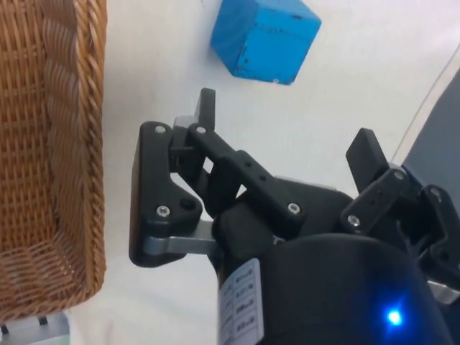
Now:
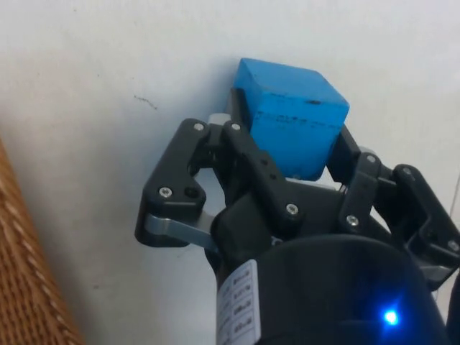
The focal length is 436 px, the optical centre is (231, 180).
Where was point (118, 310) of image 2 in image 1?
[111, 193]
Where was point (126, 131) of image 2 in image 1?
[171, 21]
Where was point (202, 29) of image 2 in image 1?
out of view
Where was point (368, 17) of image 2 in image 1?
out of view
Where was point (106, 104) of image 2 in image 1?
out of view
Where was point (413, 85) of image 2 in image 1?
[403, 40]
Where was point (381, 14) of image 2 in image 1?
out of view
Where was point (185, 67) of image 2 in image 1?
out of view
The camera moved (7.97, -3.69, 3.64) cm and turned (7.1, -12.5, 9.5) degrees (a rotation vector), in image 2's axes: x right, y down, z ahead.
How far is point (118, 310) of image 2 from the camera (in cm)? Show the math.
Match in image 1: (111, 193)
Lens distortion: small
Without the rotation = (111, 193) rotated by (-7.1, 12.5, -9.5) degrees = (216, 258)
Disparity in x = 216 − 118 = 98 px
Pixels from centre = 216 − 231 = -15 px
Depth = (focal length × move right − pixels from centre × move ahead) / disparity = (436 × 7.97 − (-15) × 3.64) / 98 = (3474.92 − (-54.6)) / 98 = 3529.52 / 98 = 36.0 cm
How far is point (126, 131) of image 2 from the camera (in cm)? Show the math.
Match in image 1: (171, 21)
Lens distortion: small
Without the rotation = (171, 21) rotated by (-7.1, 12.5, -9.5) degrees = (247, 85)
Disparity in x = 247 − 126 = 121 px
Pixels from centre = 247 − 231 = 16 px
Depth = (focal length × move right − pixels from centre × move ahead) / disparity = (436 × 7.97 − 16 × 3.64) / 121 = (3474.92 − 58.24) / 121 = 3416.68 / 121 = 28.2 cm
